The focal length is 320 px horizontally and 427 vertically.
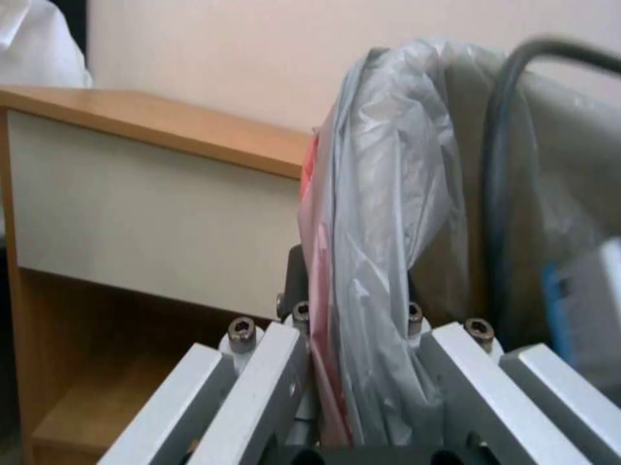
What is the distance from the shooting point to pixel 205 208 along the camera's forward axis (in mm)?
356

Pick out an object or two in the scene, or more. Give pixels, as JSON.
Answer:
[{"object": "garbage bag", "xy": [381, 213]}]

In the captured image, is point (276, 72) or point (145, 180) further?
point (276, 72)

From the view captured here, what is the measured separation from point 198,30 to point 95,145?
378mm

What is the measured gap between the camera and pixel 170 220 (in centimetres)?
36.2

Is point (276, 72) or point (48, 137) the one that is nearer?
point (48, 137)

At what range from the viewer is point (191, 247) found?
372 mm

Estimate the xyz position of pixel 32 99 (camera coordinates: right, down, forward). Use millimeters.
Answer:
(-284, -104, 322)

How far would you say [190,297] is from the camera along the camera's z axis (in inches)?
15.48

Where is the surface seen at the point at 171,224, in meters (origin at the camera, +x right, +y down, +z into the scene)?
(-0.159, -0.009, 0.364)

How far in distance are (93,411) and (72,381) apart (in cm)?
6.4

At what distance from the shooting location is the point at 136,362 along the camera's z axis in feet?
2.085

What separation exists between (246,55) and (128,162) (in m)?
0.378

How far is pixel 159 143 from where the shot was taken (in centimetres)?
33.1

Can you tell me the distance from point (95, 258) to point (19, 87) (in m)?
0.158

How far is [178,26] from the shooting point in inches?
24.94

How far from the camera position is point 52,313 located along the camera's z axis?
1.566 ft

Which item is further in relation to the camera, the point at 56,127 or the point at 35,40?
the point at 35,40
